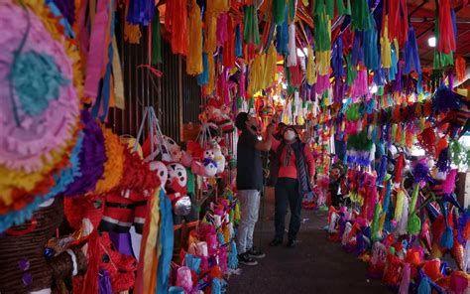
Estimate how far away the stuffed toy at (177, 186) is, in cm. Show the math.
Edges: (173, 162), (182, 216)
Real span ≈ 22.1 cm
Span in the image = √((182 − 173)² + (216 − 162)²) = 55 px
Focal length ≈ 360 px
Depth = focal length × real span / span in the image = 360 × 22.1 / 55 = 144.7 cm
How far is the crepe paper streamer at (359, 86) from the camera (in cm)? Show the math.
Edges: (359, 70), (360, 97)
Real span ≈ 24.5 cm
Span in the image = √((360 − 359)² + (97 − 70)²) = 27 px
Depth = focal length × real span / span in the image = 360 × 24.5 / 27 = 326.7 cm
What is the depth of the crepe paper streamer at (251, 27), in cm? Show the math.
Edges: (251, 4), (251, 43)
Real span ≈ 19.3 cm
Span in the image = 43 − 4 = 39 px
Depth = focal length × real span / span in the image = 360 × 19.3 / 39 = 178.2 cm
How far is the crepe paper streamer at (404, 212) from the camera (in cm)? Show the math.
Edges: (405, 194), (400, 235)
Real span ≈ 35.2 cm
Span in the image = √((405 − 400)² + (235 − 194)²) = 41 px
Depth = focal length × real span / span in the image = 360 × 35.2 / 41 = 309.1 cm
